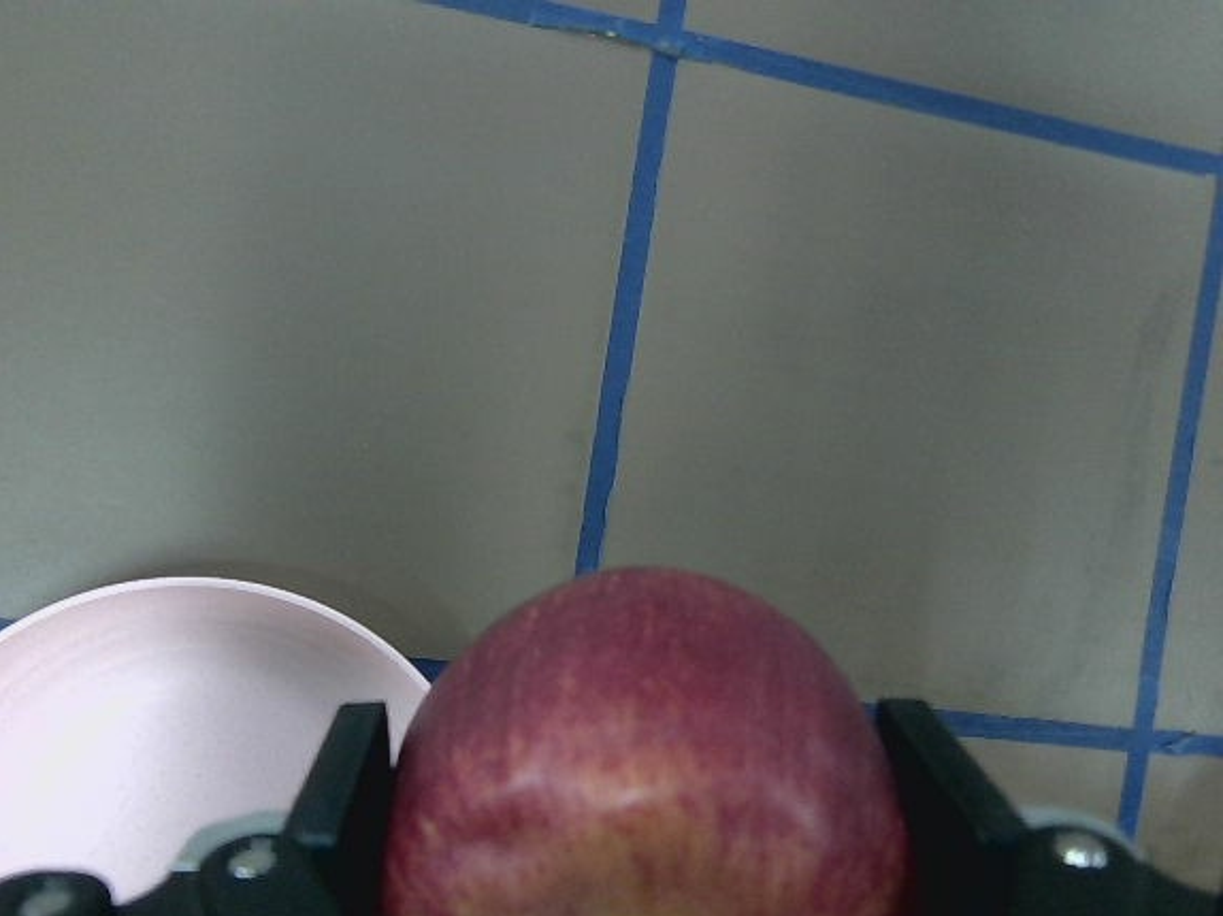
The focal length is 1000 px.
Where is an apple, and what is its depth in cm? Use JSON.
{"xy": [648, 829], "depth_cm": 11.4}
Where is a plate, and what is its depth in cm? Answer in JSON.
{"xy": [145, 712], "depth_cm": 34.0}
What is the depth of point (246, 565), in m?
0.347
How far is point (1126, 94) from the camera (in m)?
0.393
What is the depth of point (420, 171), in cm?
34.8
